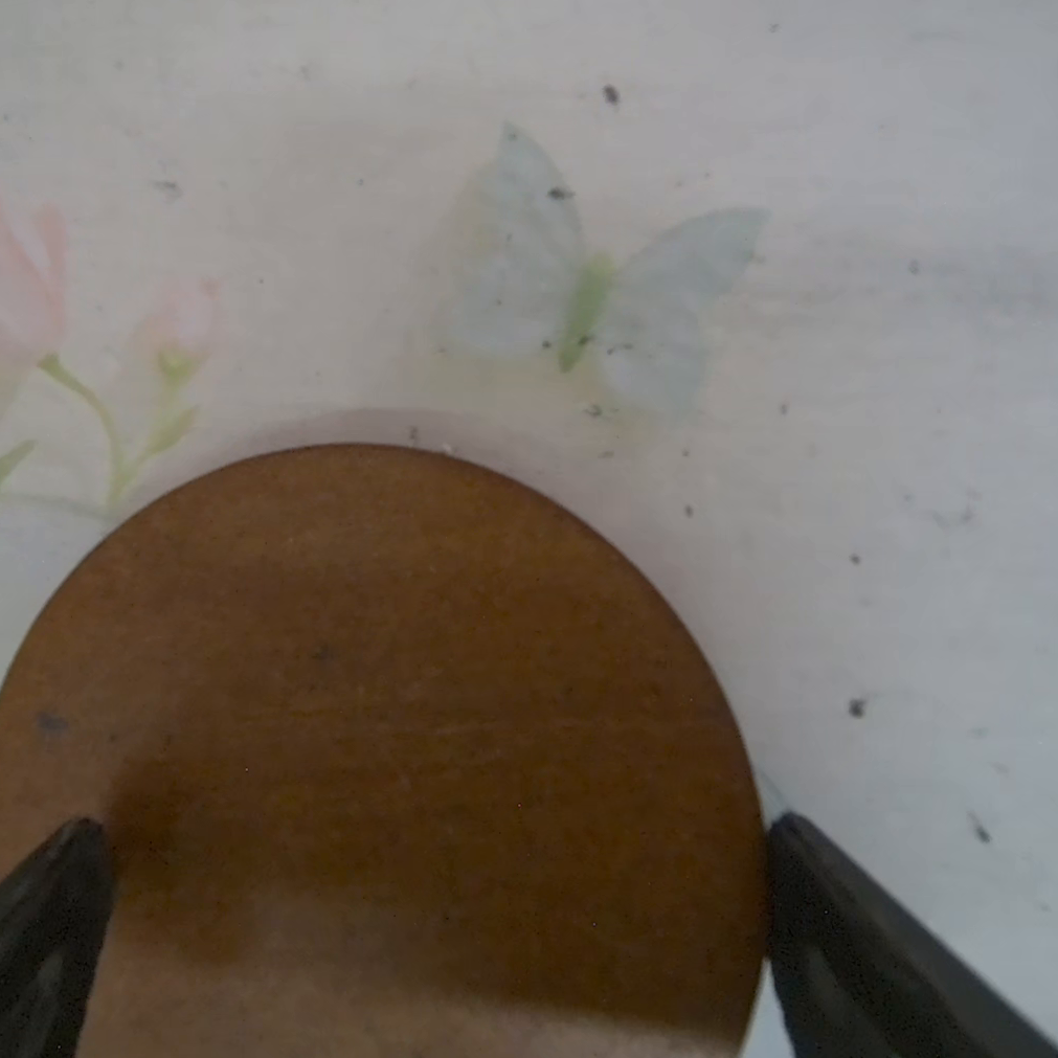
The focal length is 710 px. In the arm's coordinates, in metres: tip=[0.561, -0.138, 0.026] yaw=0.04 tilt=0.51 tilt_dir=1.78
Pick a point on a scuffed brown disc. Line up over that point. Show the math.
Scuffed brown disc: pixel (376, 708)
Going straight down, the gripper lands at: (432, 870)
Offset right in the picture ≈ -0.007 m
Offset up in the picture ≈ 0.020 m
Picture right, in the arm's axes = (cos(yaw), sin(yaw)) = (cos(0.04), sin(0.04)) = (0.999, 0.040)
Picture up, in the arm's axes = (-sin(yaw), cos(yaw)) = (-0.040, 0.999)
Move = offset right × picture right + offset up × picture up = -0.007 × (0.999, 0.040) + 0.020 × (-0.040, 0.999) = (-0.008, 0.020) m
Target = tip + move = (0.561, -0.138) + (-0.008, 0.020) = (0.553, -0.118) m
Length of the move = √((-0.008)² + 0.020²) = 0.022 m
Lined up already (within 0.02 m)? 0.022 ≥ 0.02, so no
